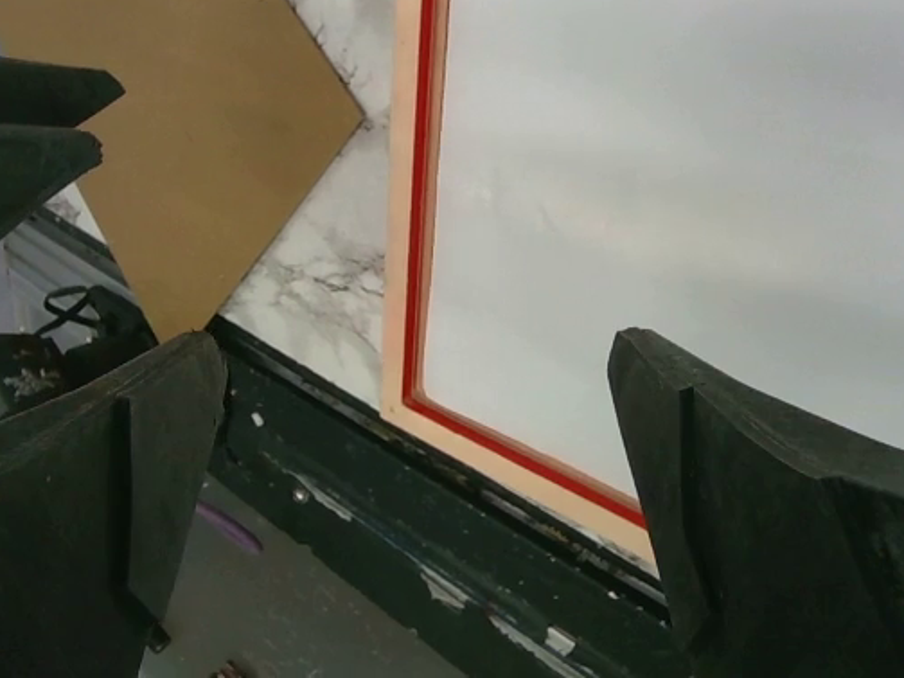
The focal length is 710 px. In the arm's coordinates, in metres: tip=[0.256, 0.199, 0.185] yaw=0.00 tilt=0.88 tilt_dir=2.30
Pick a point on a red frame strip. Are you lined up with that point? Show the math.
Red frame strip: pixel (414, 403)
Going straight down, the gripper lands at: (702, 210)
Offset right in the image ≈ -0.145 m
Offset up in the image ≈ -0.125 m
Image right, in the arm's axes = (cos(yaw), sin(yaw)) = (cos(0.00), sin(0.00)) = (1.000, 0.000)
Image up, in the arm's axes = (-sin(yaw), cos(yaw)) = (0.000, 1.000)
Move = offset right · image right + offset up · image up = -0.145 · (1.000, 0.000) + (-0.125) · (0.000, 1.000) = (-0.145, -0.125) m
Goal = tip + move = (0.256, 0.199) + (-0.145, -0.125) = (0.111, 0.074) m
Length of the move = √((-0.145)² + (-0.125)²) = 0.191 m
Lined up (within 0.02 m)? 0.191 ≥ 0.02, so no
